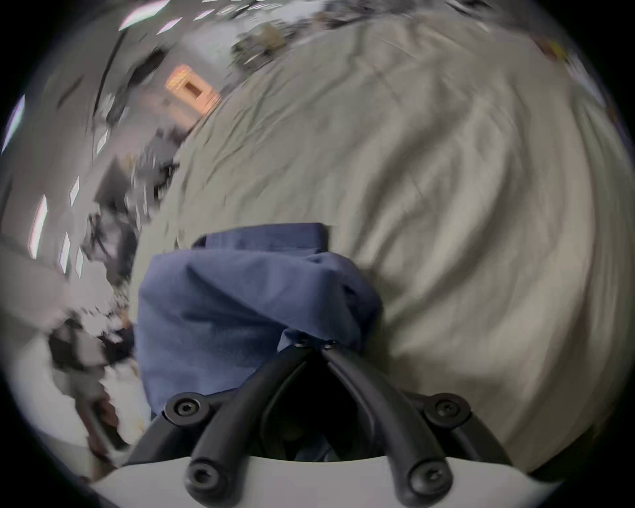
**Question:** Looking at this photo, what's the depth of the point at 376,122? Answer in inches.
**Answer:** Roughly 4.1 inches

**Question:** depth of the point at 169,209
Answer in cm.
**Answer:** Roughly 35.9 centimetres

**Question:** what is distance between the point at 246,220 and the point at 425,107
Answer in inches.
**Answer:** Roughly 6.3 inches

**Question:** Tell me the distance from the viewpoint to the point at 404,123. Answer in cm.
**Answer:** Roughly 9.3 centimetres

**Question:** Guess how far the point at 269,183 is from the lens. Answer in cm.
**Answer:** Roughly 14.3 centimetres

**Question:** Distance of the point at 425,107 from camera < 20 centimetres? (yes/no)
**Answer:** Yes

